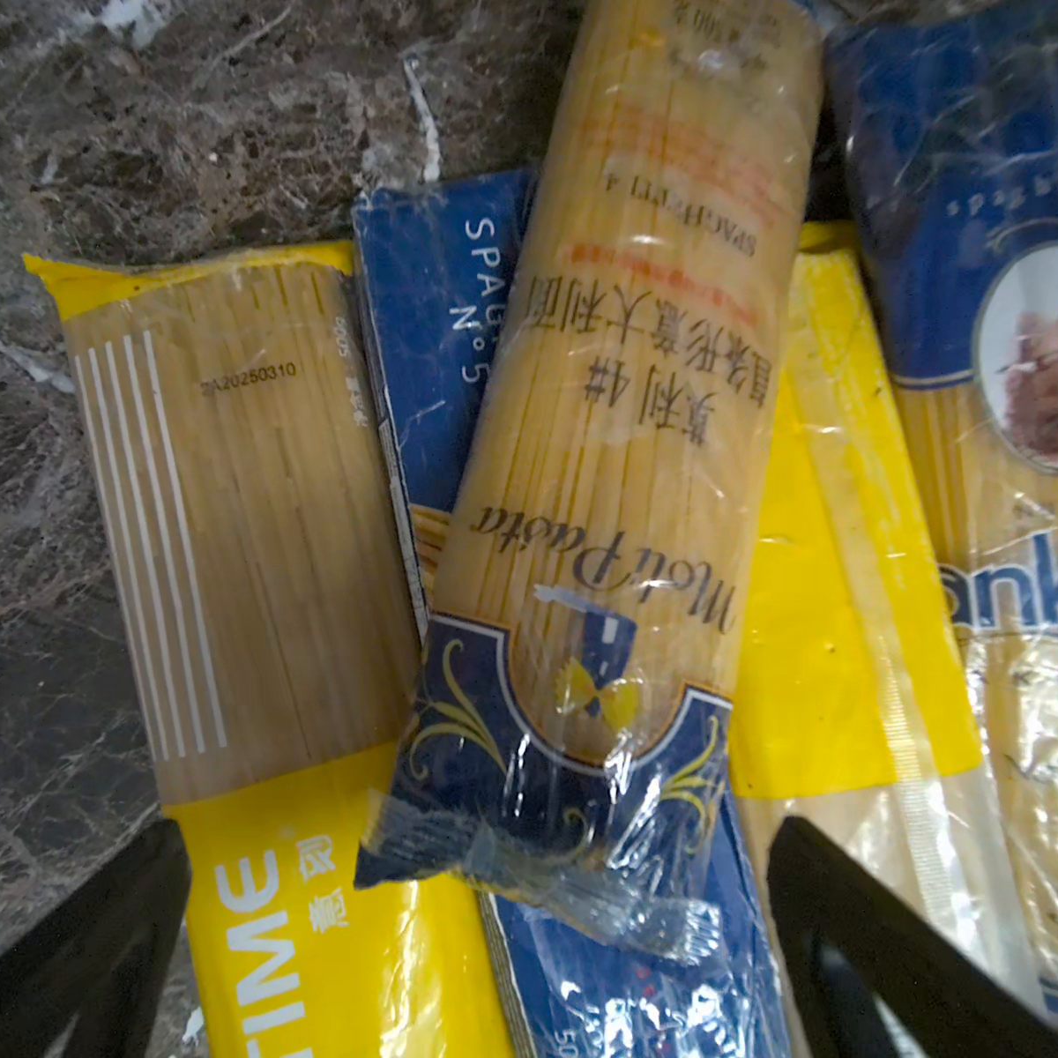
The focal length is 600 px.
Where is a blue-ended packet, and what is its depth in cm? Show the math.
Location: (615, 439)
Edges: (472, 452), (763, 485)
Apparent span = sqrt((763 - 472)^2 + (485 - 452)^2) = 293 px
Physical span ≈ 7.5 cm
Distance from the camera = focal length * physical span / apparent span = 600 * 7.5 / 293 = 15.4 cm
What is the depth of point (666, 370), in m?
0.144
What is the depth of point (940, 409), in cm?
16.6
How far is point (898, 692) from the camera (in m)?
0.160
